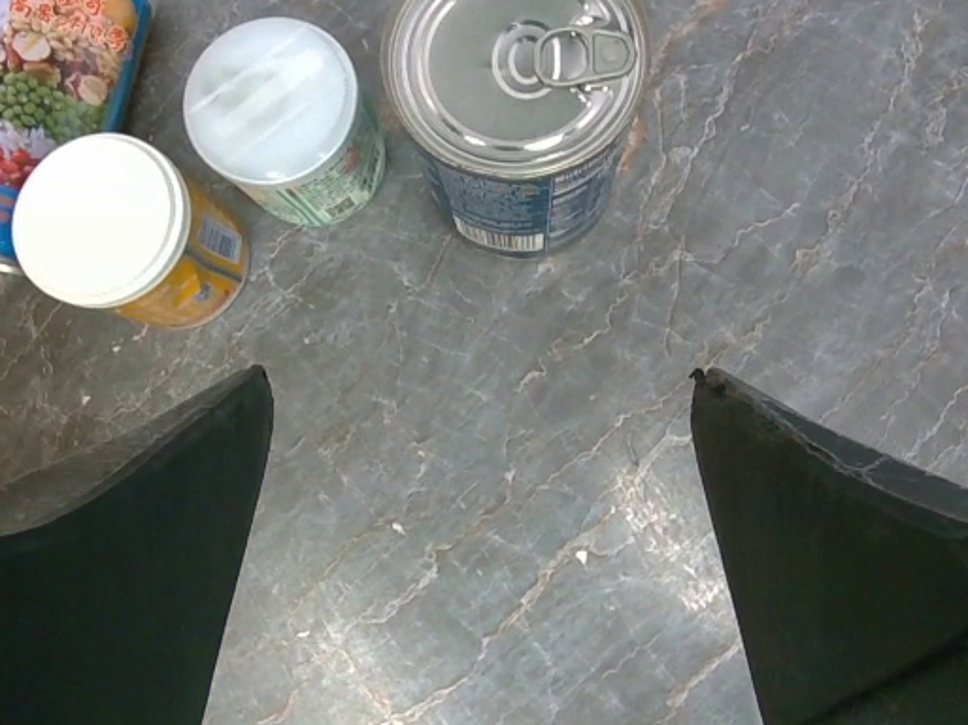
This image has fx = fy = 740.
If a line-scan sensor read this frame column by column starting from the left edge, which would it capture first, the silver-topped can at pixel (517, 40) or the white-lidded can at pixel (280, 119)? Answer in JSON.
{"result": "the white-lidded can"}

Turning the picture a quarter turn counterclockwise, is the white-lidded can at pixel (280, 119) then below or above the silver-topped can at pixel (517, 40)? Answer in JSON.
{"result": "below"}

